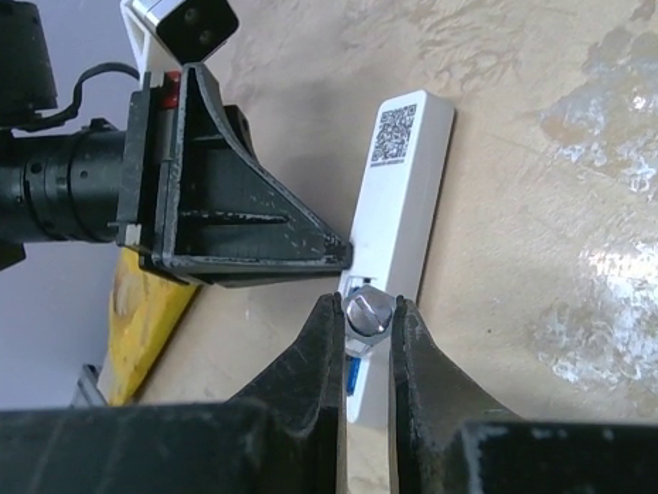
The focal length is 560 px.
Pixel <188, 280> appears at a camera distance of 0.29 m.
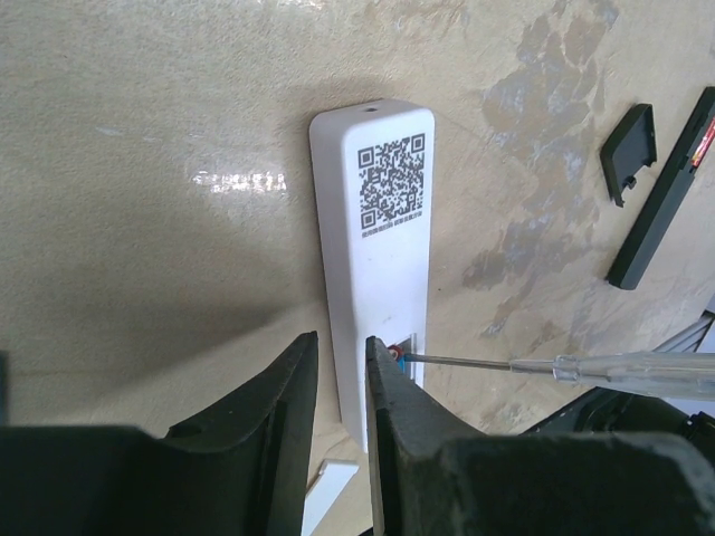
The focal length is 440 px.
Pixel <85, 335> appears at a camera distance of 0.12 m.
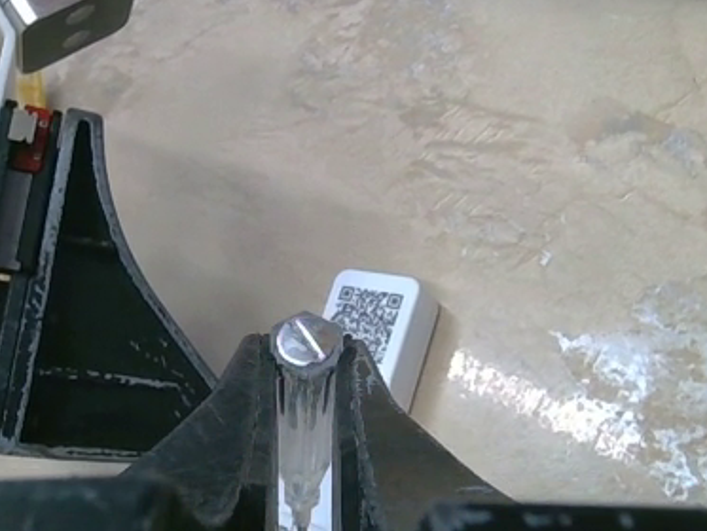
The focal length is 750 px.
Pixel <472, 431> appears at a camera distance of 0.25 m.
